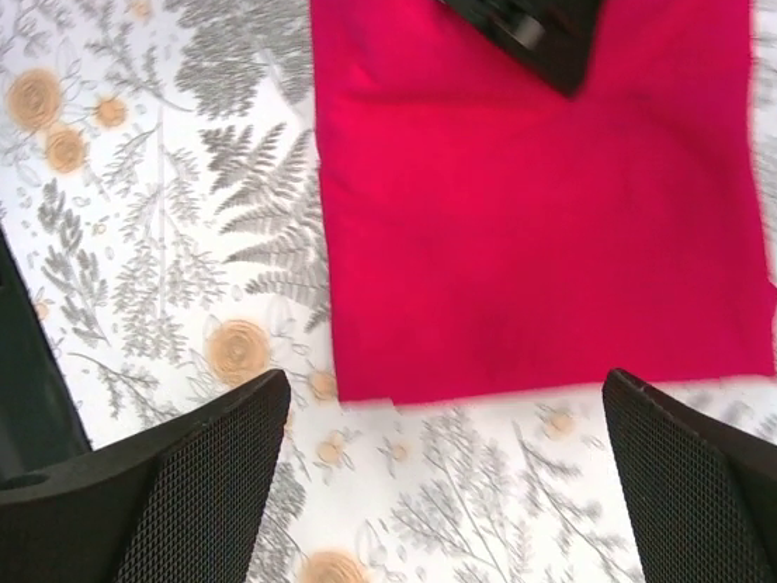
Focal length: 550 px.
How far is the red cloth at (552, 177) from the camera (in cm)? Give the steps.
True span ≈ 23.1 cm
Edge pixels: (322, 195), (750, 162)
Span in the image = sqrt((750 - 322)^2 + (195 - 162)^2) = 429 px
Distance = focal length * true span / span in the image = 550 * 23.1 / 429 = 29.6 cm
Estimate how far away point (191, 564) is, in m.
0.094
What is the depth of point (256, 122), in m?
0.330
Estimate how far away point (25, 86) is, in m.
0.353
